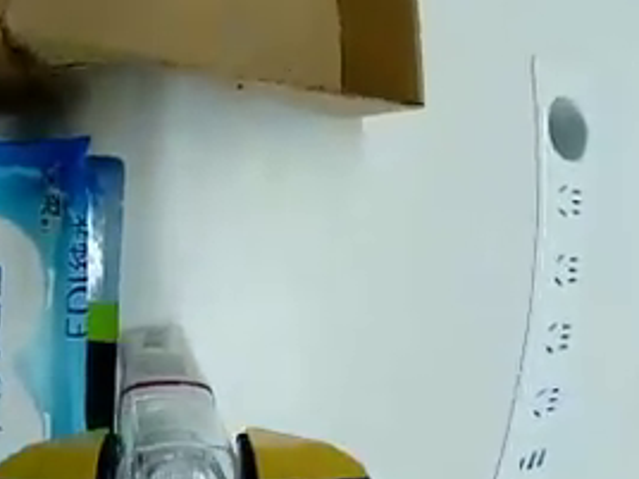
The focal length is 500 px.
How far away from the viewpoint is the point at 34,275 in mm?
158

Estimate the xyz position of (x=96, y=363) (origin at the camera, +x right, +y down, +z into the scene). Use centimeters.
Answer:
(-9.4, 5.5, 19.6)

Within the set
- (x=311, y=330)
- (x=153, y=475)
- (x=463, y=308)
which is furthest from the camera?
(x=463, y=308)

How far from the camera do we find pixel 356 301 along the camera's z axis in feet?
0.804

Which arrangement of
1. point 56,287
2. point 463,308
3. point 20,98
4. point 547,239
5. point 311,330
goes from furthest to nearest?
point 547,239 > point 463,308 > point 311,330 > point 20,98 > point 56,287

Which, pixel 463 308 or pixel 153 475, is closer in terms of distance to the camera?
pixel 153 475

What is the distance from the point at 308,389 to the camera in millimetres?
239

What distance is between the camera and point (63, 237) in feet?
0.527

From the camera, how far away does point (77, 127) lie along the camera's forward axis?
0.642 feet

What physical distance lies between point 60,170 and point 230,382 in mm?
124

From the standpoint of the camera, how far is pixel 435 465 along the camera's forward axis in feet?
0.886

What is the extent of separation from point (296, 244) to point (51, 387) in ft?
0.409

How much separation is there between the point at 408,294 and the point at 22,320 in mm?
181

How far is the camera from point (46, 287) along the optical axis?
0.159 m

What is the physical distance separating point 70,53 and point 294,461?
0.122 metres

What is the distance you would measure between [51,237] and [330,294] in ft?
0.429

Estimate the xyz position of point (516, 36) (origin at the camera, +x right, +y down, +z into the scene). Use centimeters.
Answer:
(13.0, -12.0, 28.1)

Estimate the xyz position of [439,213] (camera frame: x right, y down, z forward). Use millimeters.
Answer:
(64, -13, 260)

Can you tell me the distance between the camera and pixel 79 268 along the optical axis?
0.533ft

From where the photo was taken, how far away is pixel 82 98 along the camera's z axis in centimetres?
19.6

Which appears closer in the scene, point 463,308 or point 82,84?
point 82,84

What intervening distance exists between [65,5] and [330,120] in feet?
0.457

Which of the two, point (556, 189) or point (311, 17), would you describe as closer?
point (311, 17)
